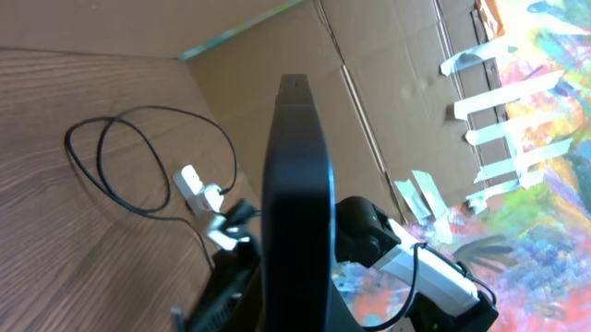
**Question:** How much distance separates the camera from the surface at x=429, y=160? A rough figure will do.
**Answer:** 1004 mm

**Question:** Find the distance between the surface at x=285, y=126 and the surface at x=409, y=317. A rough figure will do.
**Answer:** 540 mm

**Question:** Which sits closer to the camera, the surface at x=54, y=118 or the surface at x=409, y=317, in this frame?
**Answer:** the surface at x=54, y=118

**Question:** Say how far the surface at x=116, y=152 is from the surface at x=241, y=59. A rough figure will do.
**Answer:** 539 mm

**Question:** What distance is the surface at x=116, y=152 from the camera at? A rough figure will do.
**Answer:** 482 mm

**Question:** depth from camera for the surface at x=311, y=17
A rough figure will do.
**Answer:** 865 mm

